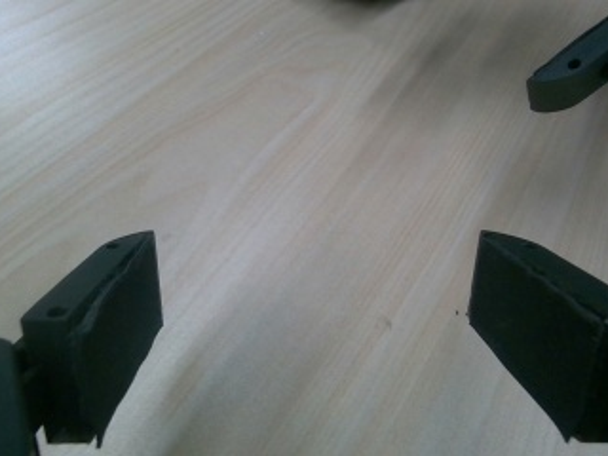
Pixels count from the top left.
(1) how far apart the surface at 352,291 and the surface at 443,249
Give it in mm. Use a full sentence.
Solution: The surface at 352,291 and the surface at 443,249 sit about 44 millimeters from each other.
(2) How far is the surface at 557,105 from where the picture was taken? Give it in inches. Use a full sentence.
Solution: The camera is separated from the surface at 557,105 by 5.5 inches.
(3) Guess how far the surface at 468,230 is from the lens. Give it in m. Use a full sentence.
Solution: The depth of the surface at 468,230 is 0.177 meters.
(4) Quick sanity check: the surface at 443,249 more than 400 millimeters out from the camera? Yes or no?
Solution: No.
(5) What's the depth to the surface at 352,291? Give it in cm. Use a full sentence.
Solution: Looking through the camera, the surface at 352,291 is about 15.4 centimeters away.
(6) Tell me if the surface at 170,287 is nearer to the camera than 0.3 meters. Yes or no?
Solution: Yes.
